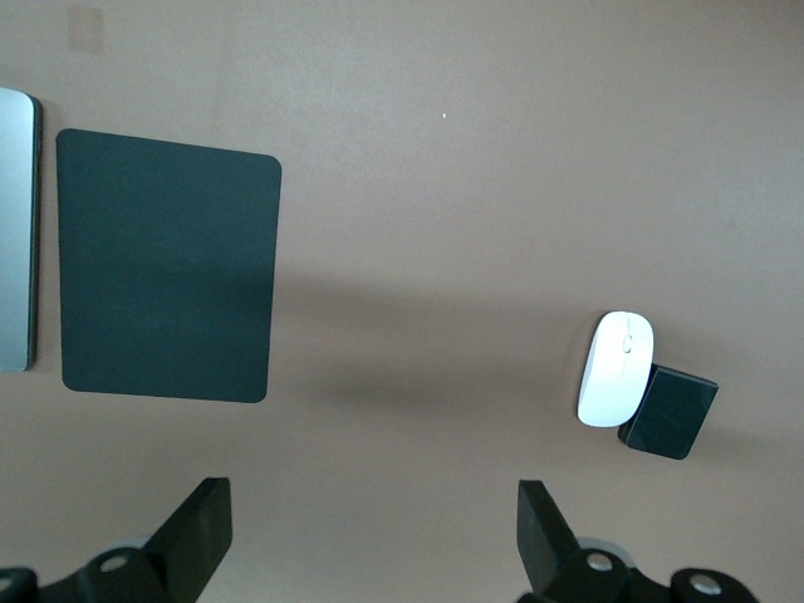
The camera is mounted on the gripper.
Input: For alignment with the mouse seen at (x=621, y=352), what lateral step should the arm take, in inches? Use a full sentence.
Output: Taken left-right from the claw, the mouse seen at (x=621, y=352) is located 8.0 in right.
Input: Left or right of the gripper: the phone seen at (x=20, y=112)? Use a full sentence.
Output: Relative to the end effector, the phone seen at (x=20, y=112) falls on the left.
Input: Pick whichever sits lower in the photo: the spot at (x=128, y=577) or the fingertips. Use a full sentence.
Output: The spot at (x=128, y=577) is lower in the photo.
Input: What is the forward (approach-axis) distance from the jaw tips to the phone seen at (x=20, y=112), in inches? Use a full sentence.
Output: The approach-axis offset between the TCP and the phone seen at (x=20, y=112) is 7.6 in.
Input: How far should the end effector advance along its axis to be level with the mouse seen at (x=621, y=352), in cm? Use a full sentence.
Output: Looking down the gripper's axis, the fingertips are behind the mouse seen at (x=621, y=352) by 27.2 cm.
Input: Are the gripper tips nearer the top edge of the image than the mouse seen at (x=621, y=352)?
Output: No.
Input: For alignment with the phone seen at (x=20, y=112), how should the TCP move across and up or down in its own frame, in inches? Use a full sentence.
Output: To line the gripper up with the phone seen at (x=20, y=112) in its own frame, it should move 10.3 in left and 7.2 in up.
